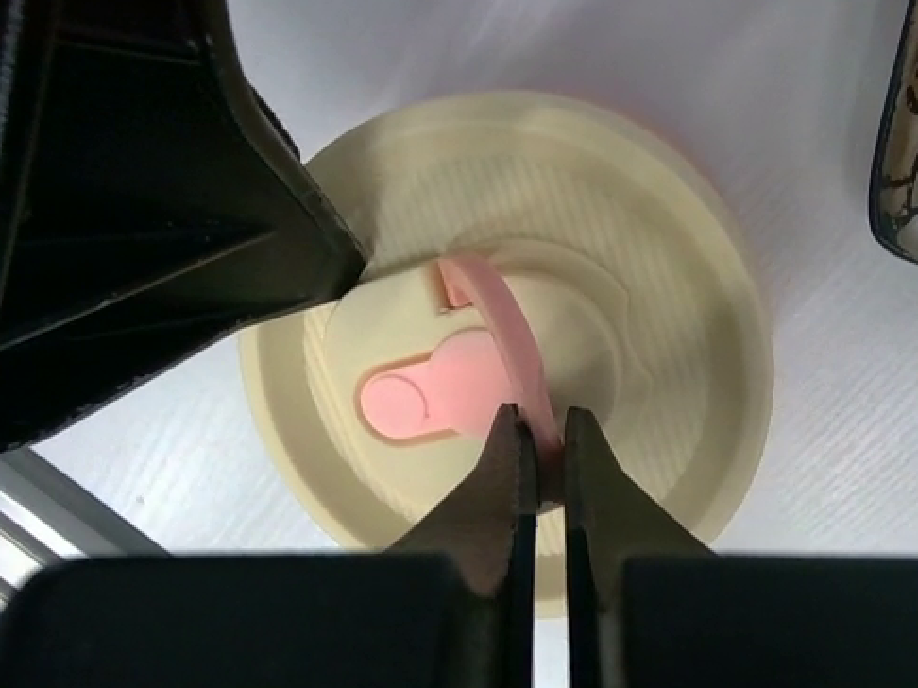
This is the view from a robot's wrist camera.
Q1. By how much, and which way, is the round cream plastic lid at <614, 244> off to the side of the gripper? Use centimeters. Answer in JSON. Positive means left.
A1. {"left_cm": -1.3}

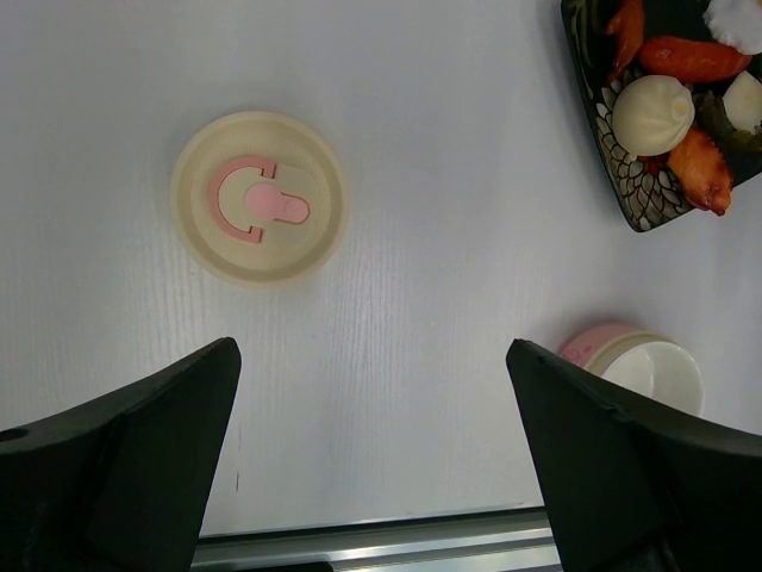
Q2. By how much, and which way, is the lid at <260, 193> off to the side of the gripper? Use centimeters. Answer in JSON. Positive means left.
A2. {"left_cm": 7.9}

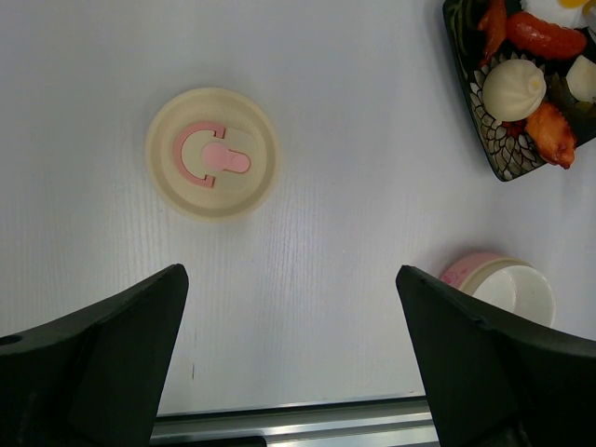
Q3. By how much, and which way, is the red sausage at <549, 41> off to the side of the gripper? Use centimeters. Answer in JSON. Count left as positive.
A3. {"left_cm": -24.5}

